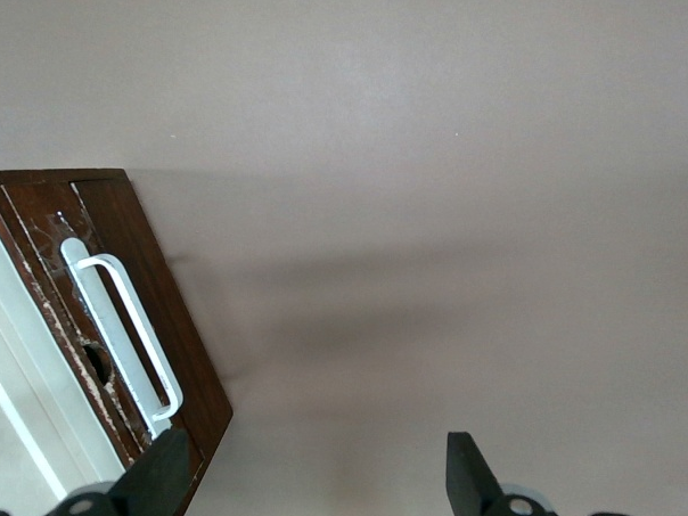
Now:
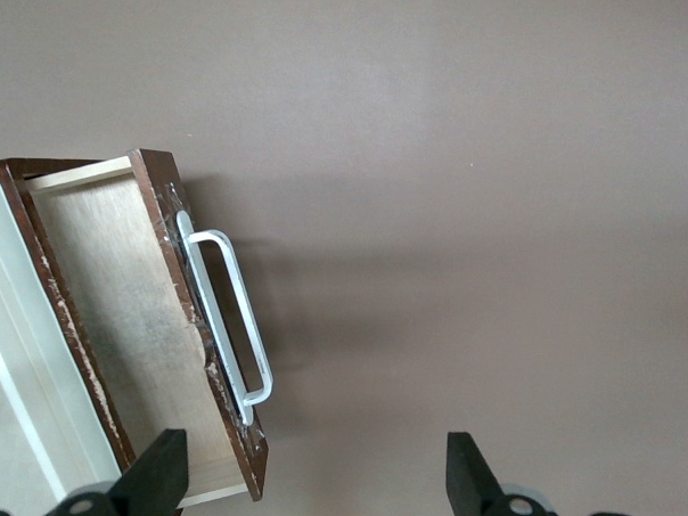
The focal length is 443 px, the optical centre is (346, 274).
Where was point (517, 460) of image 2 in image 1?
[539, 437]
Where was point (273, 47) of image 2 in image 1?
[243, 38]
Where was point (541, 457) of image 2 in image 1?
[564, 432]
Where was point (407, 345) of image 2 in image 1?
[410, 326]
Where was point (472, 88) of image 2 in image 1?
[448, 55]
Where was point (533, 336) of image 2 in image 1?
[542, 307]
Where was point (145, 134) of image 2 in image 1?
[131, 139]
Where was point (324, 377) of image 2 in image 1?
[330, 364]
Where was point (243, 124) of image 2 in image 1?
[222, 119]
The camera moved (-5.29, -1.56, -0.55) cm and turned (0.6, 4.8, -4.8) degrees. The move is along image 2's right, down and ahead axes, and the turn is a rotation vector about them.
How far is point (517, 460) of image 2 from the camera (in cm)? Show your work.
Same point in image 1: (539, 437)
Lens distortion: small
Corrected for the turn = (539, 437) rotated by (-0.6, -4.8, 4.8) degrees = (483, 451)
Parallax in x = 483 - 517 = -34 px
Pixels from centre = 483 - 346 = 137 px
Depth = (focal length · move right - pixels from centre · move ahead) / parallax = (443 · (-5.29) - 137 · (-0.55)) / (-34) = (-2343.47 - (-75.35)) / (-34) = -2268.12 / (-34) = 66.7 cm
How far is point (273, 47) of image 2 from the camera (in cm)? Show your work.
Same point in image 1: (243, 38)
Lens distortion: small
Corrected for the turn = (243, 38) rotated by (-0.6, -4.8, 4.8) degrees = (224, 29)
Parallax in x = 224 - 273 = -49 px
Pixels from centre = 224 - 346 = -122 px
Depth = (focal length · move right - pixels from centre · move ahead) / parallax = (443 · (-5.29) - (-122) · (-0.55)) / (-49) = (-2343.47 - 67.1) / (-49) = -2410.57 / (-49) = 49.2 cm
